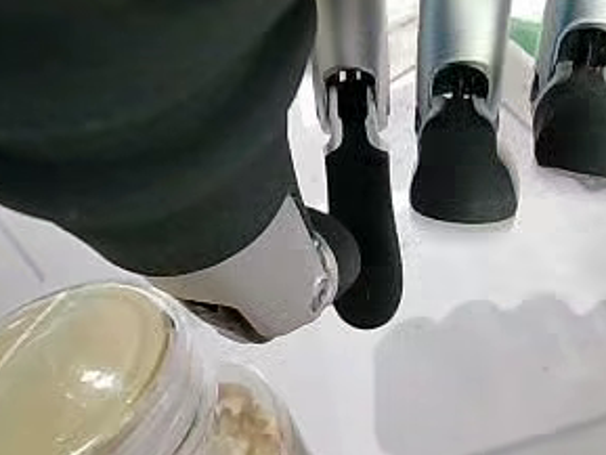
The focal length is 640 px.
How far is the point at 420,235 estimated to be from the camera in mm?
262

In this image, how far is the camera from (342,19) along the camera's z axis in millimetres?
122

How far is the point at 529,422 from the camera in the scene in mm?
179

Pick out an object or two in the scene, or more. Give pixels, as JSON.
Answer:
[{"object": "jar", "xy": [87, 435]}]

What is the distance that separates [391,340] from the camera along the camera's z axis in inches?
8.87

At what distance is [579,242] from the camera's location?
226 mm
